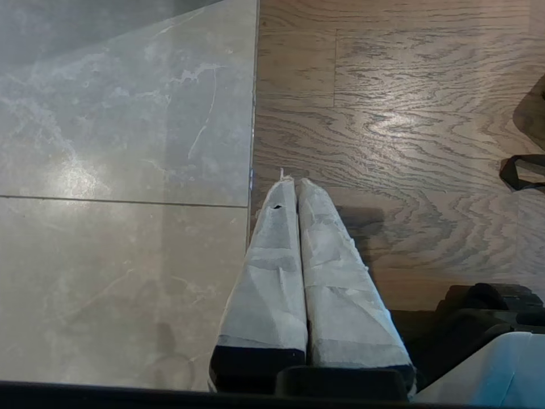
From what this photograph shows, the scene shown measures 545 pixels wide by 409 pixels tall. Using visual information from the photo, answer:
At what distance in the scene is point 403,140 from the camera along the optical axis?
1.973 ft

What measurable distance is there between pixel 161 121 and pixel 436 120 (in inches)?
17.78

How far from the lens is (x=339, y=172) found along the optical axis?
0.603m

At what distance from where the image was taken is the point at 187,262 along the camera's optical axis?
23.46 inches

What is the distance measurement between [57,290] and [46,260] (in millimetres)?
54

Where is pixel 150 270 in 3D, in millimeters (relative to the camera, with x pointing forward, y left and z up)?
(595, 201, -110)

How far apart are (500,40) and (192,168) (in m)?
0.542

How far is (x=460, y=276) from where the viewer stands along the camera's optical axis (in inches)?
23.68

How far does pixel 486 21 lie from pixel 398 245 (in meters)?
0.390

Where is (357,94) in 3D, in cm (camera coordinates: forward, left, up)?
(60.2, -14.1, 18.0)

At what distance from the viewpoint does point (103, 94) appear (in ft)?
1.973

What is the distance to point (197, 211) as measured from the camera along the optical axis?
59.9 centimetres

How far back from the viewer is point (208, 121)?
1.976 ft

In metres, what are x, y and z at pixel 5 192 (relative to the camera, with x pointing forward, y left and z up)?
(0.602, 0.453, 0.020)

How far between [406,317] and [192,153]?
0.444 m

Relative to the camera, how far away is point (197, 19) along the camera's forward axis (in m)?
0.604

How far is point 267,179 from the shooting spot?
604mm

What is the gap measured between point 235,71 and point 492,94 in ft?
1.381
